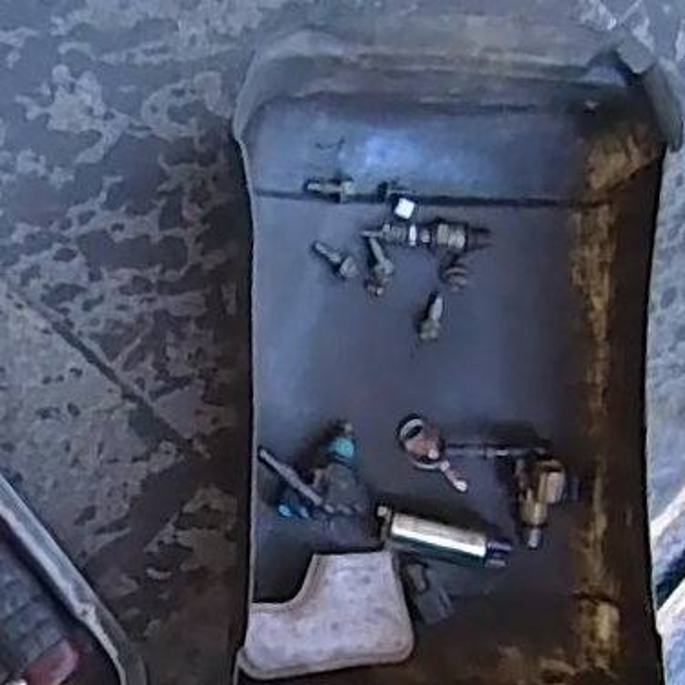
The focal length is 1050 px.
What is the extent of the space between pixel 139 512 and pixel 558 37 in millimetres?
275

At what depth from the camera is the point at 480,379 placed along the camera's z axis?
19.63 inches

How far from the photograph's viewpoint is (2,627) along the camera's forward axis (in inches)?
16.45

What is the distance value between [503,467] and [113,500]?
0.596 ft

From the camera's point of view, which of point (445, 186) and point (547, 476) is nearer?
point (547, 476)

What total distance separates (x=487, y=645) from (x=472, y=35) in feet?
0.903

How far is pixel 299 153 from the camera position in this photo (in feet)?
1.626

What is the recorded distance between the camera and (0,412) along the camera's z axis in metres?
0.481

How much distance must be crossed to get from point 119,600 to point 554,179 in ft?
0.936

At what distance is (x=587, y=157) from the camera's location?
0.500 metres

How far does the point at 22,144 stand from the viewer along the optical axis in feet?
1.626

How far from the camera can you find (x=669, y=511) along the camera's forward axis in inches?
20.14

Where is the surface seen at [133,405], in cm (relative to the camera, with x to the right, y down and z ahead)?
(-9.6, 2.9, 48.8)

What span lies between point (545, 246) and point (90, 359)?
22.0 cm

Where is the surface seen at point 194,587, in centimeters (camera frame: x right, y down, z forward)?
(-6.9, 11.4, 48.6)

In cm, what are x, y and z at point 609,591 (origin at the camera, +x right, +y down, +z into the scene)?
(12.5, 11.6, 47.9)

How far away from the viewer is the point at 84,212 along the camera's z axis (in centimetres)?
49.4

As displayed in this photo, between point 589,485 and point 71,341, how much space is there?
0.250 metres

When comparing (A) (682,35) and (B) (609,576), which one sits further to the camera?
(A) (682,35)

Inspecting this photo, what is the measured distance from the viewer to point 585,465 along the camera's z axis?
0.491 m
